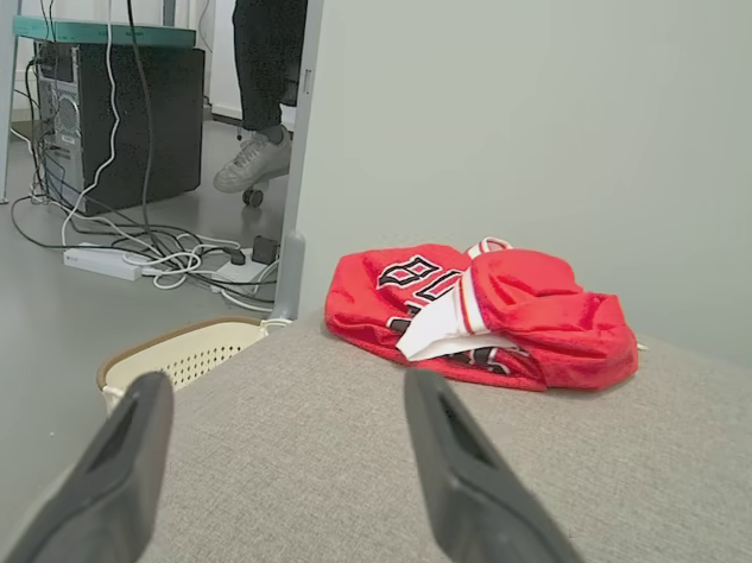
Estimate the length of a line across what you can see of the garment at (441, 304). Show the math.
Real span ≈ 21.8 cm
Endpoints: (330, 288), (632, 333)
Span in pixels = sqrt((632 - 330)^2 + (333 - 288)^2) = 305 px
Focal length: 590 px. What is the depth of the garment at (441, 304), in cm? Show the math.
Distance from the camera = focal length * real span / span in pixels = 590 * 21.8 / 305 = 42.2 cm
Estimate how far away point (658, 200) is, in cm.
72.2
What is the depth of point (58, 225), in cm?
165.6
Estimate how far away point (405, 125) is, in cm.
87.2
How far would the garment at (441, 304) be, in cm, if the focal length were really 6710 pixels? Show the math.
Distance from the camera = focal length * real span / span in pixels = 6710 * 21.8 / 305 = 479.6 cm
